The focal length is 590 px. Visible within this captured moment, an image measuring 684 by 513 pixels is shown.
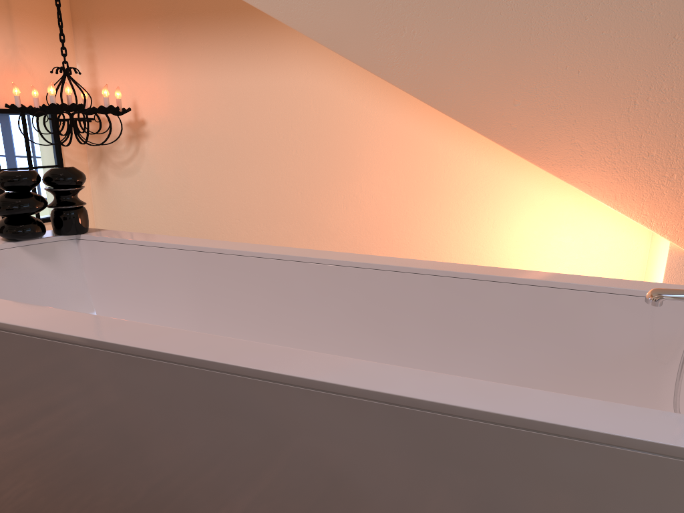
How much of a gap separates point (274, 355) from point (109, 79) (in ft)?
10.4

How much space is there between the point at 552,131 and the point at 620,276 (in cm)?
116

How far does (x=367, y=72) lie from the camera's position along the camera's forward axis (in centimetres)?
293

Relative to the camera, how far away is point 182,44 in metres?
3.28

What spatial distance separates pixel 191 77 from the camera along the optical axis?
10.8ft

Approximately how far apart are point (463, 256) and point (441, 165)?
46cm

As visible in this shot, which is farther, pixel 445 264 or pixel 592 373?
pixel 445 264

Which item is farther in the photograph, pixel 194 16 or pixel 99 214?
pixel 99 214

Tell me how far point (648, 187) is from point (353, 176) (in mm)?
1517

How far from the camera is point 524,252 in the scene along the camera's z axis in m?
2.86

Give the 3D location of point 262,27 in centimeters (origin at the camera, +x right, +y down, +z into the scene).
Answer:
(-42, -132, 308)

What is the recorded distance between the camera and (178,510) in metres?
1.03

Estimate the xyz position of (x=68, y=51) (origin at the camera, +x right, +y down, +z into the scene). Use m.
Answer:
(-1.62, -1.36, 3.51)

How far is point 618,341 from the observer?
1.34 metres

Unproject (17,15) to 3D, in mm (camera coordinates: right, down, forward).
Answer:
(-1747, -1425, 3182)

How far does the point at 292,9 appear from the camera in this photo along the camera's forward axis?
5.92 feet

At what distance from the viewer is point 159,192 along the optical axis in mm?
3579

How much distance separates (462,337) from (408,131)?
1.70m

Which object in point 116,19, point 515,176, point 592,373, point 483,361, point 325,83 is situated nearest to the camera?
point 592,373

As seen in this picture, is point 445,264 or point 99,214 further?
point 99,214

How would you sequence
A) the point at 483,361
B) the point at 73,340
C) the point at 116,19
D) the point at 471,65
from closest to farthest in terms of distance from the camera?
1. the point at 73,340
2. the point at 483,361
3. the point at 471,65
4. the point at 116,19

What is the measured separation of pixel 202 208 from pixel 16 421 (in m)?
2.48

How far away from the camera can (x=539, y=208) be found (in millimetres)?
2781
